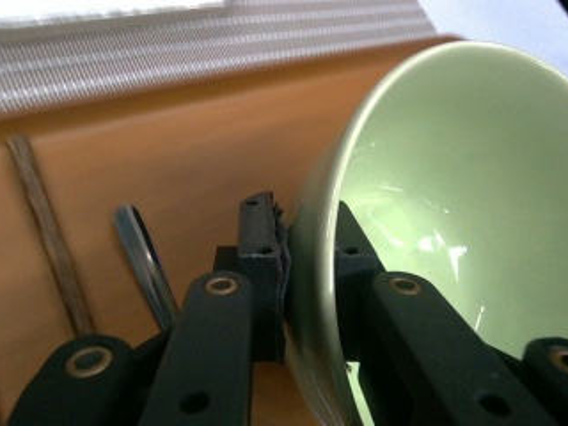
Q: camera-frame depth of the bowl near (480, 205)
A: around 6.9 inches
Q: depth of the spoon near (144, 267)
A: around 5.5 inches
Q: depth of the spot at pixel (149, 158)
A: around 6.1 inches
